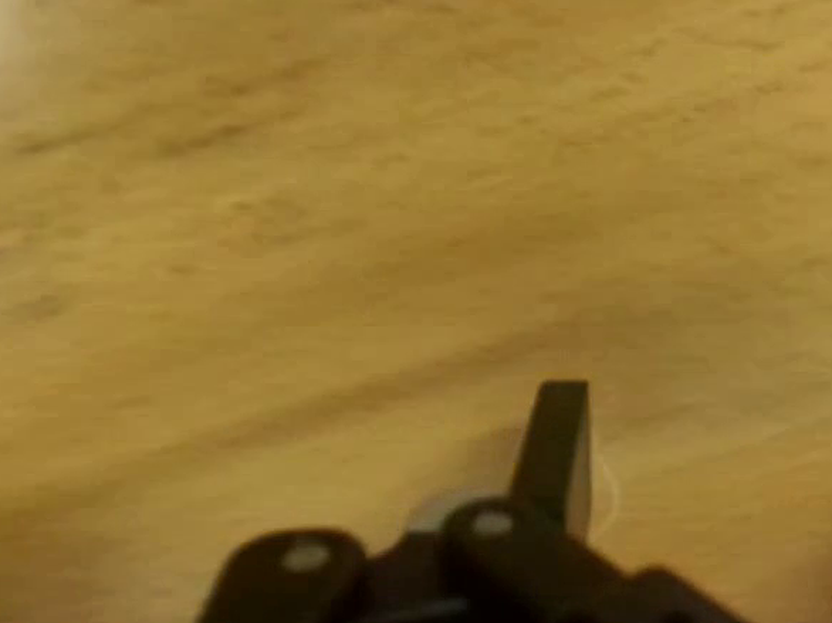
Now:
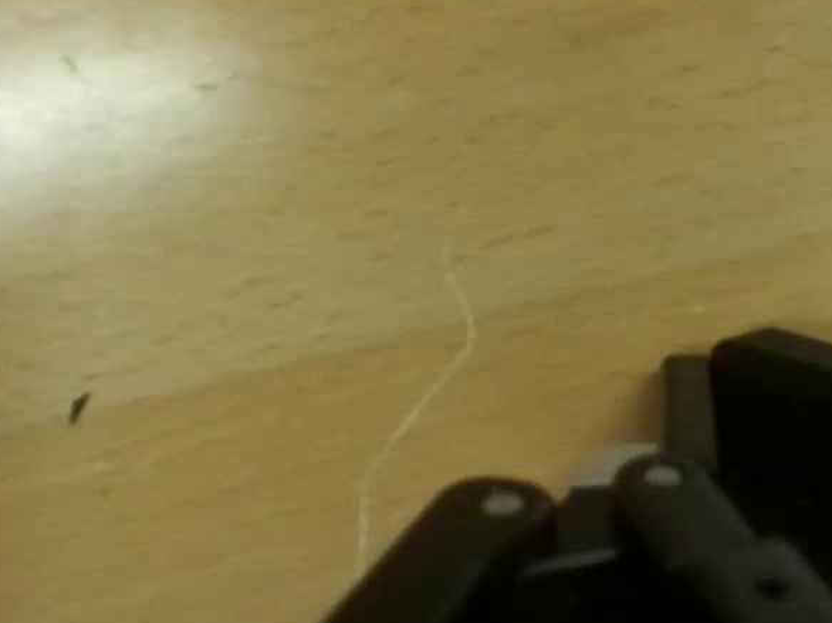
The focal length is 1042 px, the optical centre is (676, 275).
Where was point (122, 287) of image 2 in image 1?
[297, 500]
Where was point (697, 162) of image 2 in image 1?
[818, 339]
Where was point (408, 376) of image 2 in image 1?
hidden
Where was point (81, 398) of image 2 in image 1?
hidden
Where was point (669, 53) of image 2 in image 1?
[797, 251]
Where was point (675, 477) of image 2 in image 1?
on the gripper
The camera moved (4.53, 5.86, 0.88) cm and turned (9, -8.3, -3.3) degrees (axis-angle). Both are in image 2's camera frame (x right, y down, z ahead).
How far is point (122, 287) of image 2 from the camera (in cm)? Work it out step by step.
In image 1: (297, 500)
Lens distortion: small
With the camera's turn undone = (297, 500) rotated by (-9, 8.3, 3.3) degrees = (431, 647)
Disparity in y = 647 - 287 = 360 px
Pixels from centre = 647 - 275 = 372 px
Depth = (focal length * move down - pixels from centre * move ahead) / disparity = (1042 * 5.86 - 372 * 0.88) / 360 = (6106.12 - 327.36) / 360 = 5778.76 / 360 = 16.1 cm
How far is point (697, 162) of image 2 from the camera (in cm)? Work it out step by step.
In image 1: (818, 339)
Lens distortion: small
With the camera's turn undone = (818, 339) rotated by (-9, 8.3, 3.3) degrees = (972, 524)
Disparity in y = 524 - 162 = 362 px
Pixels from centre = 524 - 275 = 249 px
Depth = (focal length * move down - pixels from centre * move ahead) / disparity = (1042 * 5.86 - 249 * 0.88) / 362 = (6106.12 - 219.12) / 362 = 5887 / 362 = 16.3 cm
